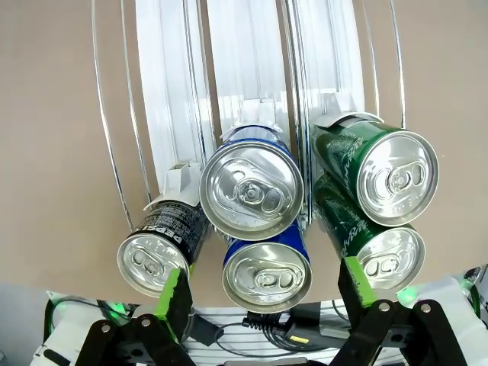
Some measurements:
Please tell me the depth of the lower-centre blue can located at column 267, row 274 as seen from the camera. 0.148 meters
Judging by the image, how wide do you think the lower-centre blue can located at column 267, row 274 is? 0.051 meters
